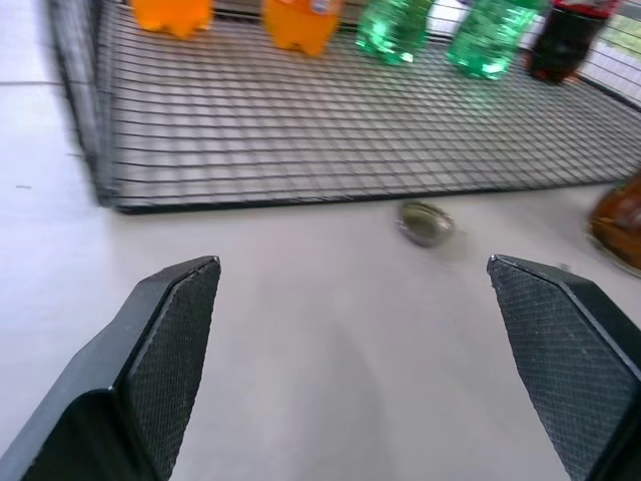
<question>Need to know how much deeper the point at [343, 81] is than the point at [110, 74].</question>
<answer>6.8 cm</answer>
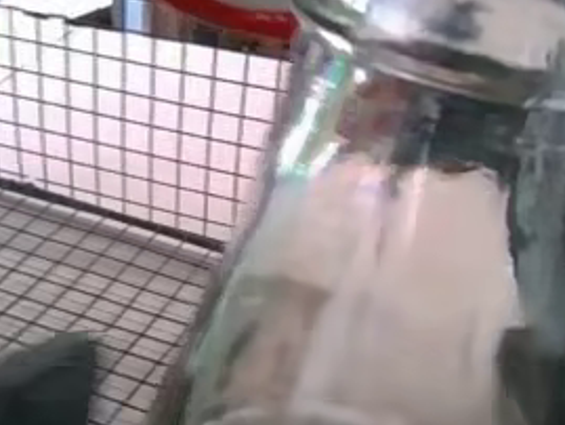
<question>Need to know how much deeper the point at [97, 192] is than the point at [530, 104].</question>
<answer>30.8 cm</answer>
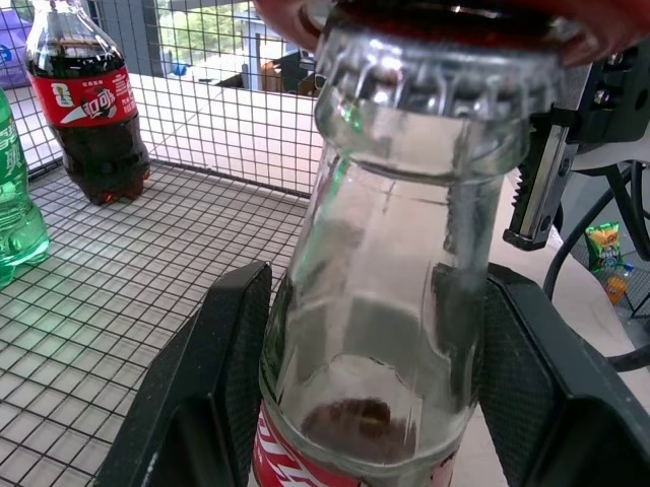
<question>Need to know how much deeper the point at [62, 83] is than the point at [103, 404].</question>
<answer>7.3 cm</answer>
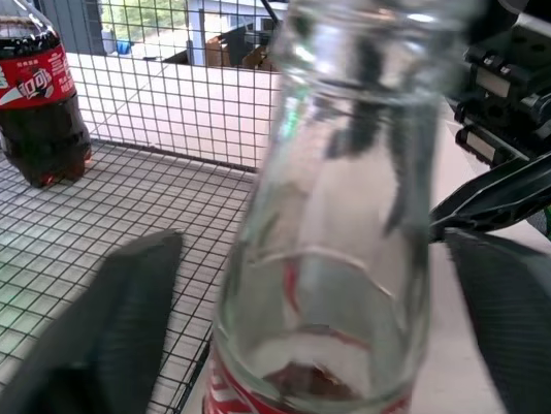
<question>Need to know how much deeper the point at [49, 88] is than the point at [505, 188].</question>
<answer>12.3 cm</answer>
